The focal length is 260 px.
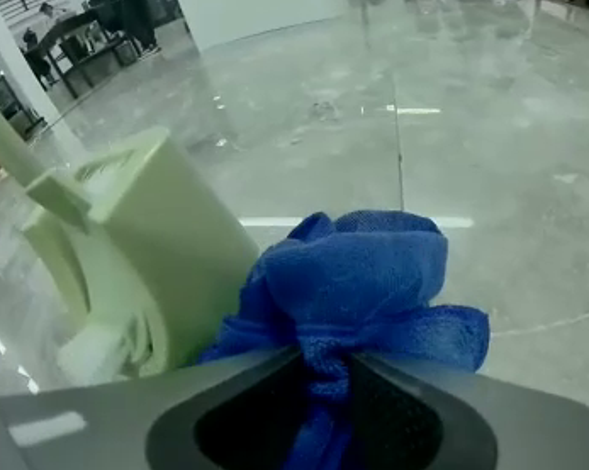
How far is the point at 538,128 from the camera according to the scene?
18.2cm

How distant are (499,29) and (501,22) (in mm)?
110

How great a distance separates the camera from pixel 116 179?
0.343 feet

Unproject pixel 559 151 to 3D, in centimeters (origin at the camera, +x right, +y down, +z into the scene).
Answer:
(24.6, -7.6, 15.8)

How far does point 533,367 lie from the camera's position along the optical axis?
91 millimetres

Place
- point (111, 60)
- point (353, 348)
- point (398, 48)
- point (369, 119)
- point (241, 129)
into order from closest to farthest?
point (353, 348), point (369, 119), point (241, 129), point (398, 48), point (111, 60)

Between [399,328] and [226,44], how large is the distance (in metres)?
1.252

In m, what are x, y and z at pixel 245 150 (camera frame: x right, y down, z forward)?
(-0.061, -0.102, 0.301)

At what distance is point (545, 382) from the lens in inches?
3.32

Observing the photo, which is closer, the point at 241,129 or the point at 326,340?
the point at 326,340

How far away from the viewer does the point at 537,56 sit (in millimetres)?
274

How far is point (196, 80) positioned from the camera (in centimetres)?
62.8

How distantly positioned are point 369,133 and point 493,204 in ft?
0.483

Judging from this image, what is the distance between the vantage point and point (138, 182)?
0.335ft

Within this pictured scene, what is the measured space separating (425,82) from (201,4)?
1168 millimetres

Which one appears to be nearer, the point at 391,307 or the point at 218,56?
the point at 391,307

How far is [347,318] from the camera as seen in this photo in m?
0.093

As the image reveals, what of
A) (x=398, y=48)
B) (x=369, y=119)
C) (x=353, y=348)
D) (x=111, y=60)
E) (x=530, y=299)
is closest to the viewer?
(x=353, y=348)

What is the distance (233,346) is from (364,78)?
398 millimetres

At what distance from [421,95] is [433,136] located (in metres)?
0.098

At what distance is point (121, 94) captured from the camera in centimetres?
96.8

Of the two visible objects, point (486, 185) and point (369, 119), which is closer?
point (486, 185)

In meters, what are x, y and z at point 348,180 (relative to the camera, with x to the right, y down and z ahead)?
(0.047, -0.048, 0.216)
